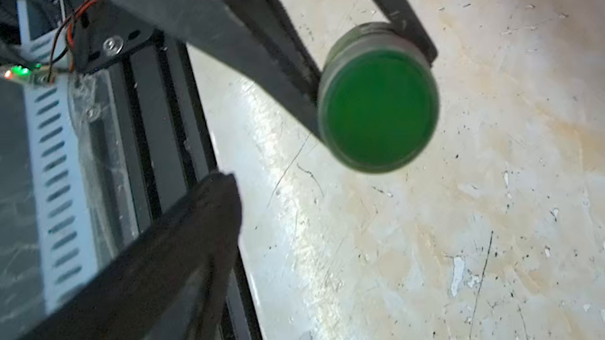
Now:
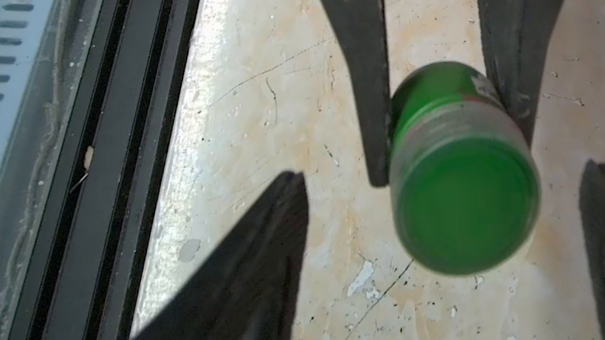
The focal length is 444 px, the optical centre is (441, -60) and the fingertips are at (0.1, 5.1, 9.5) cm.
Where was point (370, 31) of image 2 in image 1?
[247, 45]
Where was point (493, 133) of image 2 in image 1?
[366, 48]
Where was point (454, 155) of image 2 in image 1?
[346, 81]
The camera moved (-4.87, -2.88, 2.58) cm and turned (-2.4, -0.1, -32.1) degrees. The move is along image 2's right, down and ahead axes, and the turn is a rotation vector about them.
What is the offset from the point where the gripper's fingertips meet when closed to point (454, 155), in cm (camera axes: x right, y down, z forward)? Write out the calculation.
Same point in image 1: (346, 81)
Lens distortion: small
Corrected for the turn = (346, 81) rotated by (2.4, 0.1, 32.1) degrees = (293, -9)
Shift in y = -9 - 155 = -164 px
Pixels from centre = -9 - (-60) = 51 px
Depth = (focal length * move down - pixels from centre * move ahead) / shift = (444 * (-2.88) - 51 * 2.58) / (-164) = (-1278.72 - 131.58) / (-164) = -1410.3 / (-164) = 8.6 cm
Right of the camera ≈ 0.3 cm
Down from the camera ≈ 3.9 cm
From the fingertips = (right, down, depth) - fingertips = (0.3, 3.9, 8.6) - (0.1, 5.1, 9.5) = (0.2, -1.2, -0.9) cm
Between the fingers? maybe
